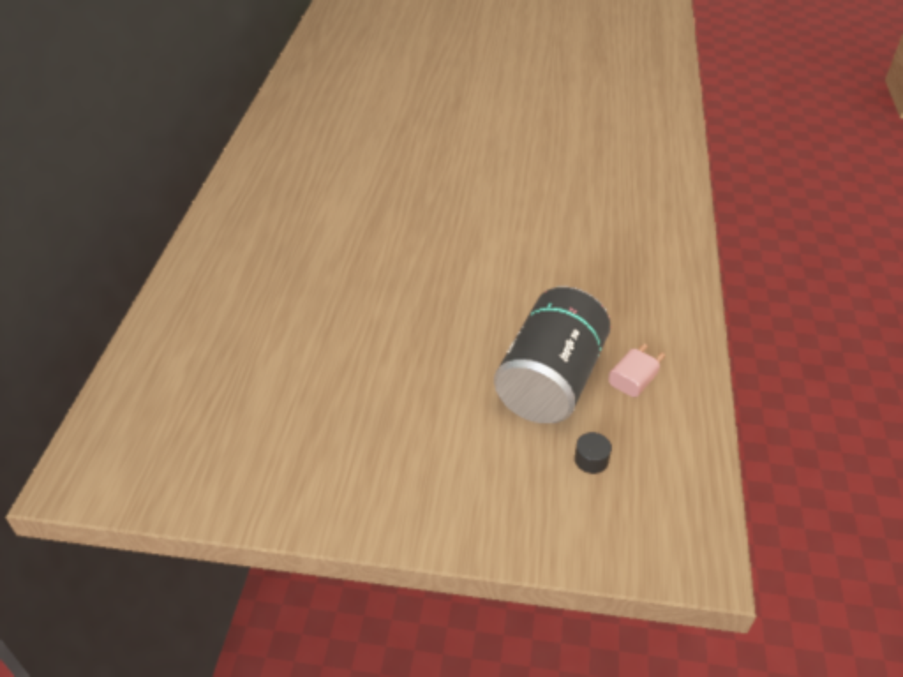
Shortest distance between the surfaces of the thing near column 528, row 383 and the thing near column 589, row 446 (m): 0.02 m
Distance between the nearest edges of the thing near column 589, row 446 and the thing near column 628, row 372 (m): 0.07 m
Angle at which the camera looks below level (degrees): 45 degrees
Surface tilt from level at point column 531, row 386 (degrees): 90 degrees
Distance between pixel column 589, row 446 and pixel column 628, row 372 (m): 0.09 m
